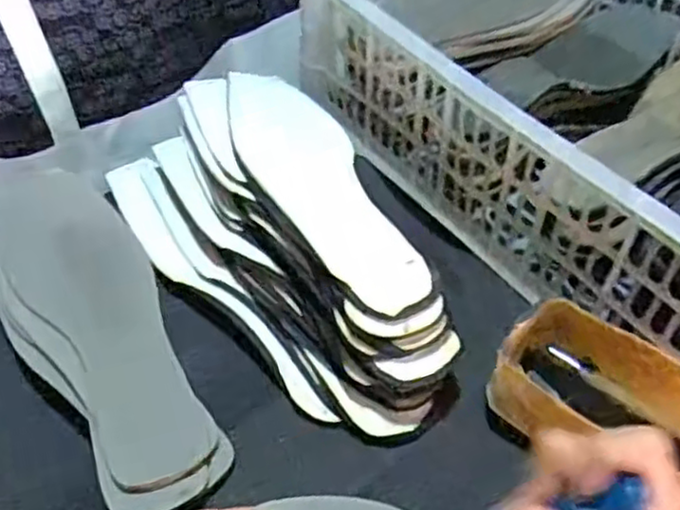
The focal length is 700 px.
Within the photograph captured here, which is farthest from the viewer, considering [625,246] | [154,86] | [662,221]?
[154,86]

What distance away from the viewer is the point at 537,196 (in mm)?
460

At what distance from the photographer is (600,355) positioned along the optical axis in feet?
1.44

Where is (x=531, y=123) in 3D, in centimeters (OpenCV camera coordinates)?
(11.5, -7.9, 42.4)

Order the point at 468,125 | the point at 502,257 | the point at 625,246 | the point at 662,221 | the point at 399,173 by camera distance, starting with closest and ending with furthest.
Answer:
the point at 662,221
the point at 625,246
the point at 468,125
the point at 502,257
the point at 399,173

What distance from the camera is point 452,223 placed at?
55.6 cm

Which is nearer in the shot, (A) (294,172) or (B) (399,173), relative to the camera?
(A) (294,172)

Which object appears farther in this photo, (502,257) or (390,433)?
(502,257)

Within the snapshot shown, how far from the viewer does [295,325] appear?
473 mm

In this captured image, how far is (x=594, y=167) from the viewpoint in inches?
15.76

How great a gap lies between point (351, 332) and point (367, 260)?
4.9 centimetres

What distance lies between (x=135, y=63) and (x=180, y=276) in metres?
0.28

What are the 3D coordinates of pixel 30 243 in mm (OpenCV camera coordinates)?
(-211, -8, 474)

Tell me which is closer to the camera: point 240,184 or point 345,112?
point 240,184

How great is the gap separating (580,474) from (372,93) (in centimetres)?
36.5

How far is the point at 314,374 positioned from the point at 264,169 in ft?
0.48

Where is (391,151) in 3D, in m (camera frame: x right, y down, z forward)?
(0.043, -0.087, 0.587)

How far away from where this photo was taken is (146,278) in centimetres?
47.5

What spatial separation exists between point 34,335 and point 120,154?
0.31 metres

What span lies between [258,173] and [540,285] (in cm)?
21.5

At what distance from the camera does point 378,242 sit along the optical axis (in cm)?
45.4

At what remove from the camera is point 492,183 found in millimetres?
488

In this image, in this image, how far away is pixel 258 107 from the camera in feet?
1.82
